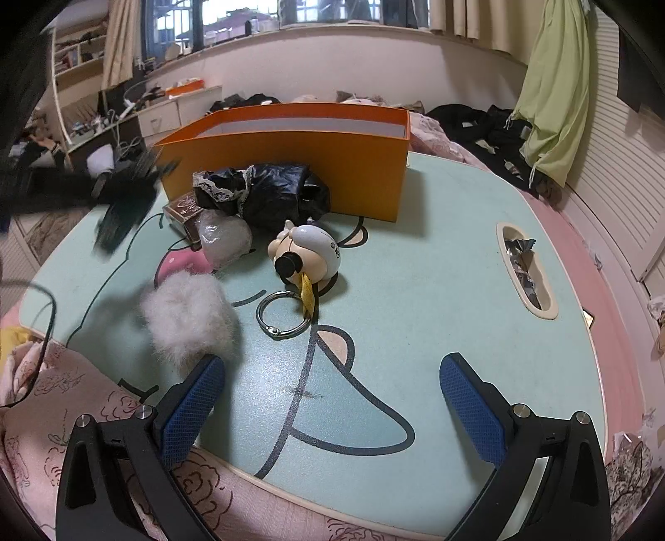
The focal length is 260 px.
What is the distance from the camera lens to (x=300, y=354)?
0.404 ft

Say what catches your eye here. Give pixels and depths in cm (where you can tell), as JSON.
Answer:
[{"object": "brown card box", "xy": [185, 208], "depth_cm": 17.9}, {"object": "orange box", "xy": [367, 173], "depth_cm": 17.3}, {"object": "fluffy pompom", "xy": [189, 316], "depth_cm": 10.6}, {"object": "key ring", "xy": [305, 254]}, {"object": "black lace cloth", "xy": [266, 192]}]

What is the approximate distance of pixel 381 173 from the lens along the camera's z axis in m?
0.170

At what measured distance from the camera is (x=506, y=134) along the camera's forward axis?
0.820m

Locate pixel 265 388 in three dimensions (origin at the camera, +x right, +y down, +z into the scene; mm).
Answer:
(-31, 49, 111)

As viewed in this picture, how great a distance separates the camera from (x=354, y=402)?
4.19 inches

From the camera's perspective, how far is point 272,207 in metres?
0.152

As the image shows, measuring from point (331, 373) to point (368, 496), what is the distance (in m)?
0.060

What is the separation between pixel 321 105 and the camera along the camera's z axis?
23.9cm

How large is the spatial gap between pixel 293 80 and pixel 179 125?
2.177ft

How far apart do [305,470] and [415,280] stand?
12.2 cm

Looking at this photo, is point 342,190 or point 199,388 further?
point 342,190

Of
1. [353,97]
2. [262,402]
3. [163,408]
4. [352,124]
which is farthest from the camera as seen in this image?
[353,97]

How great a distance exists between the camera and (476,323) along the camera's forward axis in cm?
13.2

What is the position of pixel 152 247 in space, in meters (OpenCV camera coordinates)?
(-0.154, -0.030, 0.182)

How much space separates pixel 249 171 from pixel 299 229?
0.063 metres

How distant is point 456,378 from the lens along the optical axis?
0.298 feet

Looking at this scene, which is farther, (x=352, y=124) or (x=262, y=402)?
(x=352, y=124)
